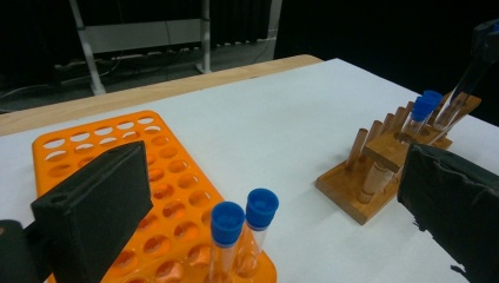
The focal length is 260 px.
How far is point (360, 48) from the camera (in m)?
1.131
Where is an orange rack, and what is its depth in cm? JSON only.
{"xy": [165, 254], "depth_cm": 17.7}
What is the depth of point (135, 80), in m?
1.781
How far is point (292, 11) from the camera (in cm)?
143.2
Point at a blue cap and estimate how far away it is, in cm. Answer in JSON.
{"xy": [263, 204], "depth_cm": 13.1}
